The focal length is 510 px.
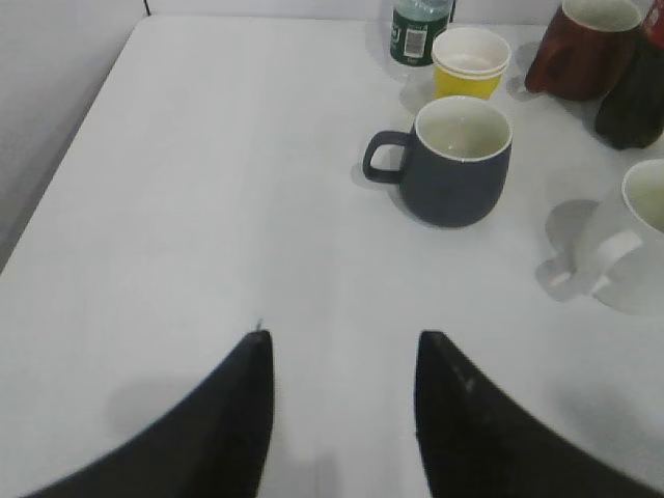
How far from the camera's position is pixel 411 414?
341 mm

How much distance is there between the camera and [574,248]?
16.92 inches

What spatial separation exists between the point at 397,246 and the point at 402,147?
12.3 centimetres

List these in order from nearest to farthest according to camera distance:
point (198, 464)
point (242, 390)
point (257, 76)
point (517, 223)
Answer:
point (198, 464), point (242, 390), point (517, 223), point (257, 76)

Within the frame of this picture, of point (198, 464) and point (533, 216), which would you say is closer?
point (198, 464)

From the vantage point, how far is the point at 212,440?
0.07 m

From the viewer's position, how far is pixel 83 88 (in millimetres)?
578

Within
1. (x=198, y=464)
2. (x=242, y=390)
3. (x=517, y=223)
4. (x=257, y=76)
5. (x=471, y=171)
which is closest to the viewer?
(x=198, y=464)

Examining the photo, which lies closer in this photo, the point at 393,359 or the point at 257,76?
the point at 393,359

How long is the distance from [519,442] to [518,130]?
0.50 metres

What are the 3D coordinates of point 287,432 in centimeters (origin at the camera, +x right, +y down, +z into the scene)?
(-2.9, 13.1, 33.5)

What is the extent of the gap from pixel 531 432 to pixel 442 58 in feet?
1.51

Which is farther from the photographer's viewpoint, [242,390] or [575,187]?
[575,187]

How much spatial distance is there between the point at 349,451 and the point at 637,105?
1.320ft

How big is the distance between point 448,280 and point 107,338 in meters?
0.26

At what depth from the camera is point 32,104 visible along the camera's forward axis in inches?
20.23

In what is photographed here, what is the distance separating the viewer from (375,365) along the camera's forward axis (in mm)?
363

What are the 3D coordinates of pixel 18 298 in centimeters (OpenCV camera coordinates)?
(-24.2, 5.1, 39.7)

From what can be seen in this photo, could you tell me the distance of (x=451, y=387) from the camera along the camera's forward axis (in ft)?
0.30

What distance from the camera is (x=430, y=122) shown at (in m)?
0.43

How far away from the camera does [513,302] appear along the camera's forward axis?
0.40m

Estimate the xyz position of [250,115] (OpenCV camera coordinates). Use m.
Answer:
(-0.086, -0.122, 0.539)

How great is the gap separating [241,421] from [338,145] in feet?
1.45
